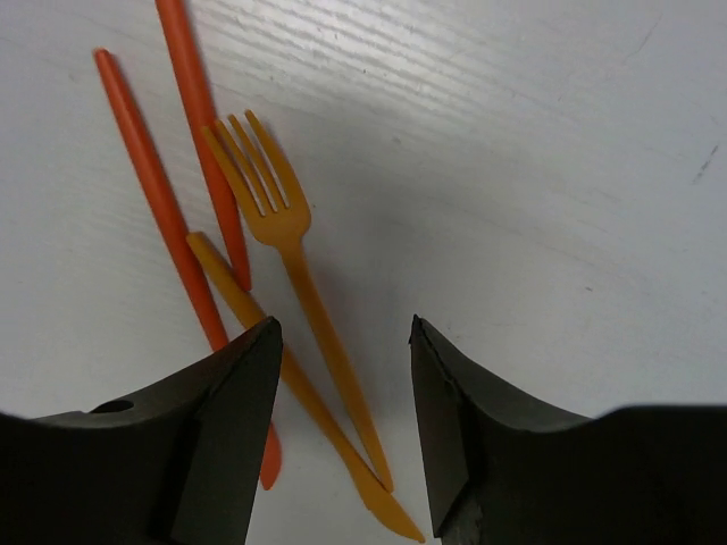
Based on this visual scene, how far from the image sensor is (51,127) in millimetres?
153

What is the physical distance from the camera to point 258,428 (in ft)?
0.381

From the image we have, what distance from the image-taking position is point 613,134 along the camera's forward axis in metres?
0.162

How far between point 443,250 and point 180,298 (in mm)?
107

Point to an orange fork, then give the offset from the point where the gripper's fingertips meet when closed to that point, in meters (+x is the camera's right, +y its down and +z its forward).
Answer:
[273, 210], offset (-0.027, -0.042, 0.017)

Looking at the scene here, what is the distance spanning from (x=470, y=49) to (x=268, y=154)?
79 mm

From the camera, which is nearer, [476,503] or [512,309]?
[476,503]

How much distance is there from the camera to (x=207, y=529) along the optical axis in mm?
82

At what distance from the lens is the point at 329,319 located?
0.602 feet

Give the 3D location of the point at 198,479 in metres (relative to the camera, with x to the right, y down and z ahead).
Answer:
(-0.028, 0.034, 0.074)

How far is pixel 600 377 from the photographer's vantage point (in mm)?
199

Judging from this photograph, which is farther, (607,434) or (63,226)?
(63,226)

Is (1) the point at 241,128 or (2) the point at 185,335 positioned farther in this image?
(2) the point at 185,335

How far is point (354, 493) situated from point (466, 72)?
0.192 metres

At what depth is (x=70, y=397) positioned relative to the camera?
0.192 meters

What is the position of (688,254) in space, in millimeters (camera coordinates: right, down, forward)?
(133, -10, 180)

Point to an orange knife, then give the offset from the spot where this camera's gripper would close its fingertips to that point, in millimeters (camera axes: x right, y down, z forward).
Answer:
[306, 397], offset (-19, 35, 45)

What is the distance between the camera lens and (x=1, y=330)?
17.9cm

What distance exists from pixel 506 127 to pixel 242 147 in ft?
0.312
